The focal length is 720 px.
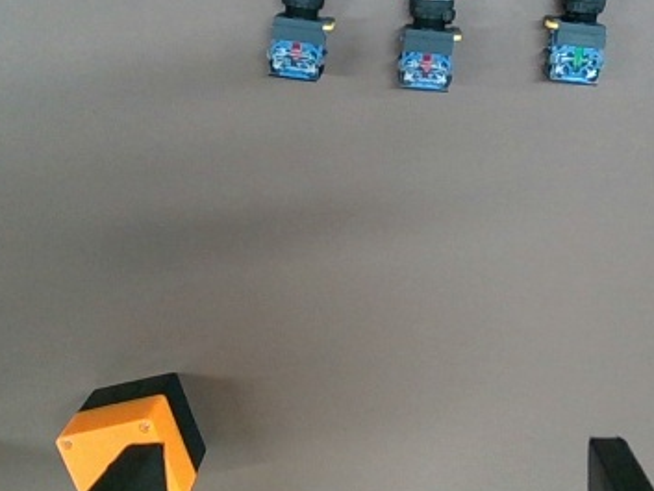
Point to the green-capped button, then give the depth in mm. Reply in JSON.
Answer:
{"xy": [302, 12], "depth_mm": 460}

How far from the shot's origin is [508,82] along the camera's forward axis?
48.0cm

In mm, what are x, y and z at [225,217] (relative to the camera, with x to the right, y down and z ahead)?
(-73, -21, 539)

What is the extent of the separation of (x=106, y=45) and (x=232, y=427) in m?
0.308

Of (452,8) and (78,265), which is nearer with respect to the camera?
(452,8)

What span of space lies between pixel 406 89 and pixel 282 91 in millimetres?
86

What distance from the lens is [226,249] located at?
0.547 m

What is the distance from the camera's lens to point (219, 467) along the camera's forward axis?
2.028 feet

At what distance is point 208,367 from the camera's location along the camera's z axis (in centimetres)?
58.5

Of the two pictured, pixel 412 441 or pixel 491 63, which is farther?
pixel 412 441

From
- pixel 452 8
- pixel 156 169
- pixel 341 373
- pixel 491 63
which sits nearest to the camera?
pixel 452 8

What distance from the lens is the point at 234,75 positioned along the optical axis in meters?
0.500

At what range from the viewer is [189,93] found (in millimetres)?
508

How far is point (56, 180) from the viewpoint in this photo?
1.777ft

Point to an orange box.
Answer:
(125, 440)

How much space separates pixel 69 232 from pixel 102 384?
127mm

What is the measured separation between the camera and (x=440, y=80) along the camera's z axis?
1.505ft

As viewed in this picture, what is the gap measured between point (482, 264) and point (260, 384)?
20.0 centimetres

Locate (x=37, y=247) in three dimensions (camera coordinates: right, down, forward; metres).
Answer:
(-0.211, 0.000, 0.562)
